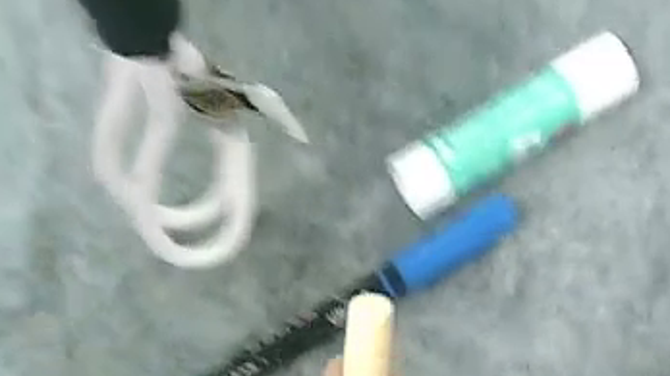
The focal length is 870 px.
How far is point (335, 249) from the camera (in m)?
0.277
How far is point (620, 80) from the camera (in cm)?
27.1
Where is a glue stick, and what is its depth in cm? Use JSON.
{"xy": [587, 80], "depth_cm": 26.9}
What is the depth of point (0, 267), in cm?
28.2
